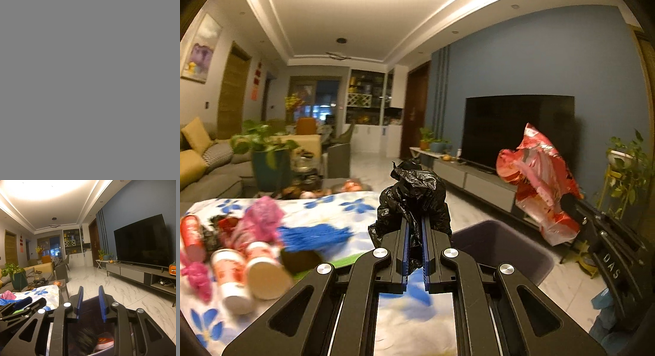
whats closer to the camera the marble floor at (125, 288) or the low cabinet at (138, 273)
Answer: the low cabinet
Depth-wise, which is further back, the spot at (103, 325) or the TV at (141, 241)?
Answer: the TV at (141, 241)
camera distance: the spot at (63, 241) less than the spot at (87, 272)?
Answer: no
For the spot at (95, 212) and the spot at (121, 202), how much farther from the camera is the first?
Answer: 144 cm
Relative to the spot at (106, 226), how far back does the spot at (54, 266) sit?
Answer: 62 cm
Compute the norm of the vector from the marble floor at (125, 288) to the low cabinet at (138, 273).
Answer: 42 cm
